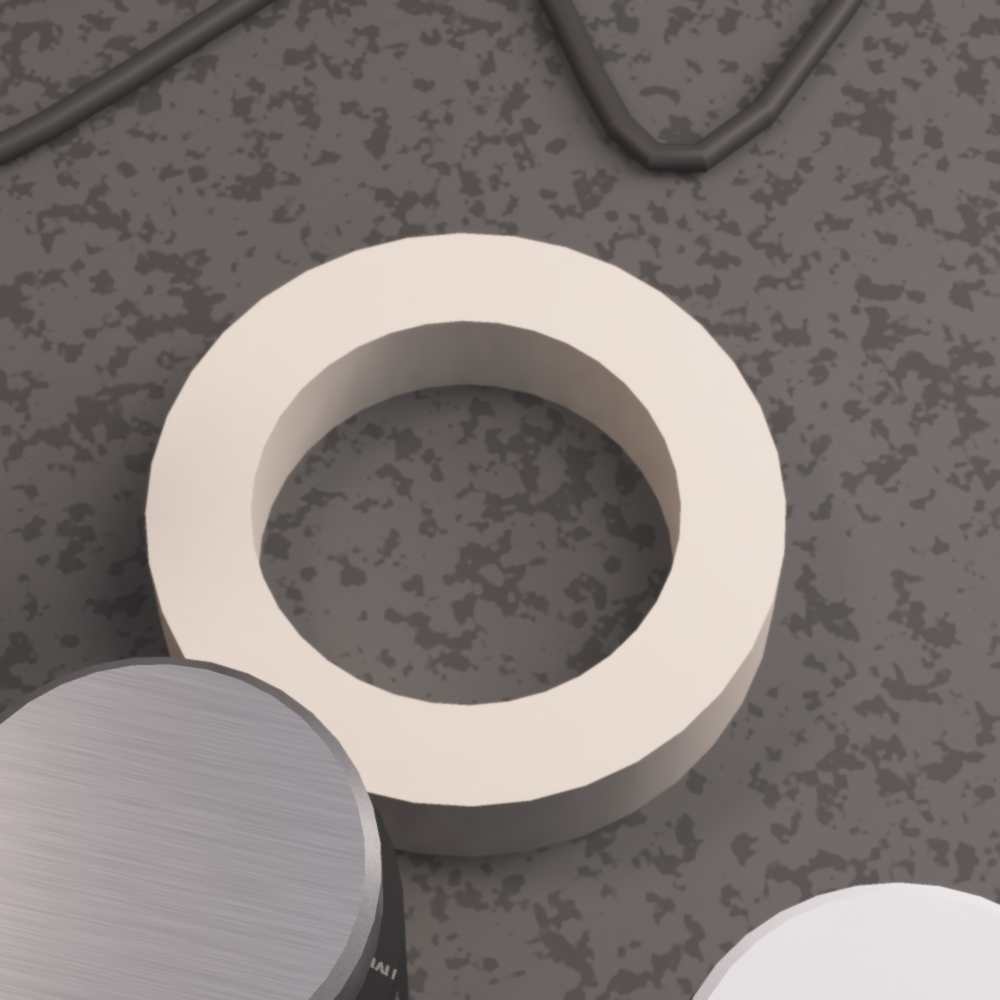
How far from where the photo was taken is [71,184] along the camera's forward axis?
2.143 ft

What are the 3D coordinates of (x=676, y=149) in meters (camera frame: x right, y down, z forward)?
(0.034, -0.068, 0.651)

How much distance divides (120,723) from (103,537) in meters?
0.179

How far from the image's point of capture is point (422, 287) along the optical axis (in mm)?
616

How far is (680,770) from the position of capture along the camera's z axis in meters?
0.594

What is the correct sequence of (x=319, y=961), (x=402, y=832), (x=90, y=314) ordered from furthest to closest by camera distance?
(x=90, y=314) > (x=402, y=832) > (x=319, y=961)

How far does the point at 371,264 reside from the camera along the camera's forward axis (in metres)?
0.618

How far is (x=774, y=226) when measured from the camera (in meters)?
0.650

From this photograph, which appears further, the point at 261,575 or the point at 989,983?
the point at 261,575

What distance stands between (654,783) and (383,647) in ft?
0.186

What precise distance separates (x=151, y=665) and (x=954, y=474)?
22.4 centimetres

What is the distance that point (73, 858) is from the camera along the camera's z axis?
0.434 m

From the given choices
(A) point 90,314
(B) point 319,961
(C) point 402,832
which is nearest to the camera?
(B) point 319,961

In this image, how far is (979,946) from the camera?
1.470 ft

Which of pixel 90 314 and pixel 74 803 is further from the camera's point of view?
pixel 90 314

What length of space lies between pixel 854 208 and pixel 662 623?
0.110 meters

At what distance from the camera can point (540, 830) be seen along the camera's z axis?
58.5 centimetres

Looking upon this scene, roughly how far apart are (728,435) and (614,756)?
6.5cm

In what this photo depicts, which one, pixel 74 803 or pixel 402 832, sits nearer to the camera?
pixel 74 803

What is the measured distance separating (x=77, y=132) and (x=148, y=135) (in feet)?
0.046

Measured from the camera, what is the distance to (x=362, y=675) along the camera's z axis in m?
0.607

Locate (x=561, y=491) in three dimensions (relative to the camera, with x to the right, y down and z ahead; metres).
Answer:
(0.011, -0.002, 0.624)

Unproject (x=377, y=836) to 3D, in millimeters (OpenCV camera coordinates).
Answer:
(-16, 44, 438)
